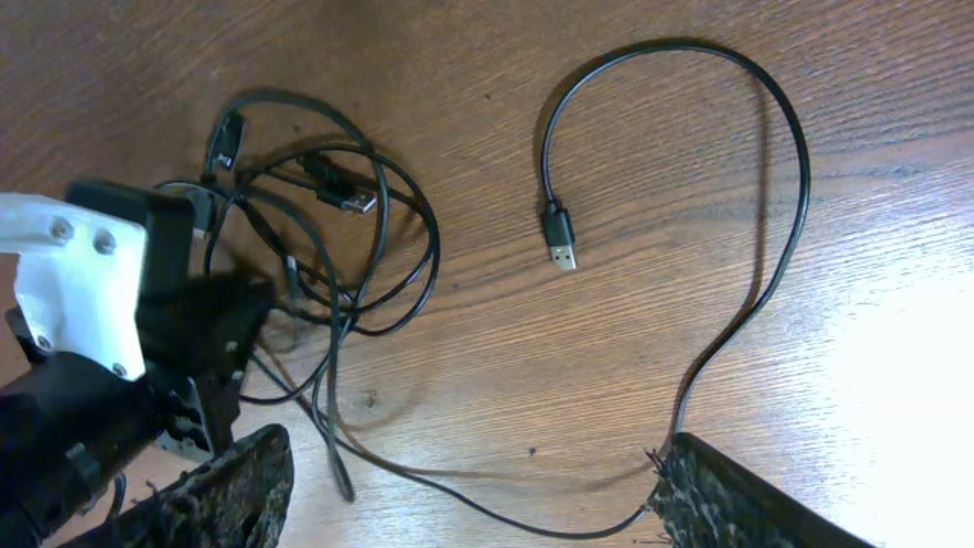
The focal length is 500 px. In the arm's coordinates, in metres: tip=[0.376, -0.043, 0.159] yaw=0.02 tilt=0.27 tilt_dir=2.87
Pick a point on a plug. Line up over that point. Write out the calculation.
Plug: pixel (556, 221)
Going straight down, the gripper lands at: (570, 236)
Gap right in the picture ≈ -0.007 m
Gap up in the picture ≈ 0.007 m
Picture right, in the arm's axes = (cos(yaw), sin(yaw)) = (cos(0.02), sin(0.02)) = (1.000, 0.020)
Picture up, in the arm's axes = (-sin(yaw), cos(yaw)) = (-0.020, 1.000)
Move = gap right × picture right + gap up × picture up = -0.007 × (1.000, 0.020) + 0.007 × (-0.020, 1.000) = (-0.007, 0.007) m
Goal = tip + move = (0.376, -0.043) + (-0.007, 0.007) = (0.369, -0.036) m
Length of the move = √((-0.007)² + 0.007²) = 0.010 m
Lined up to begin with (within 0.02 m)? 0.010 < 0.02, so yes
